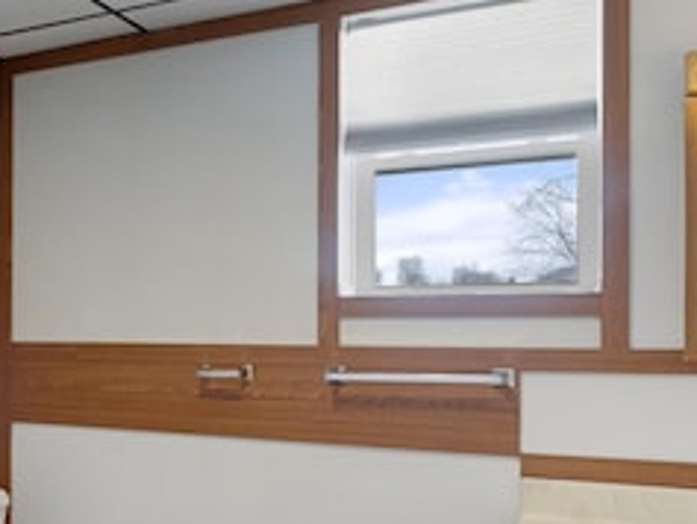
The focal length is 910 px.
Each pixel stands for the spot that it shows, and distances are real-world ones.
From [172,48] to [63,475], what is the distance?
1.50m

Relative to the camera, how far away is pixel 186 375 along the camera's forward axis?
115 inches

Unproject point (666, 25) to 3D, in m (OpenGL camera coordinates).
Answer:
(0.76, 0.58, -2.60)

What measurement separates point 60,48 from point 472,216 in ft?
5.05

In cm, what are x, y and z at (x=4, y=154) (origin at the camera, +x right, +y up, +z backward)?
(-126, 40, -320)

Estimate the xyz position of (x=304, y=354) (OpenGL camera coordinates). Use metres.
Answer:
(-0.14, -0.29, -2.80)

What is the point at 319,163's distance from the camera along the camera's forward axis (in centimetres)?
284

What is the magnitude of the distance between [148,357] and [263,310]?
44 centimetres

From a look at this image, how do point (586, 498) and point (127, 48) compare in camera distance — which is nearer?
point (586, 498)

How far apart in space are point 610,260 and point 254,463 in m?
1.16

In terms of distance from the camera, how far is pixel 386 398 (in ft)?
8.86

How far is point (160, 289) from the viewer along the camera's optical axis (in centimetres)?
299

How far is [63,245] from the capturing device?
311cm

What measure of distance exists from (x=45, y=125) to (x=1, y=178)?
0.84 feet

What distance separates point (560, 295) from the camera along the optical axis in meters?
2.59

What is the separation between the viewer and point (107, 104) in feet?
10.2

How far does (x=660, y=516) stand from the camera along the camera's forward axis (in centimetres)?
244

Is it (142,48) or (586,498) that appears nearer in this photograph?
(586,498)

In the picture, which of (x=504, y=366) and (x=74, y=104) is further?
(x=74, y=104)

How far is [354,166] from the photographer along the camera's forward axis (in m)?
2.87

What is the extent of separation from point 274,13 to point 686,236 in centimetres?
134
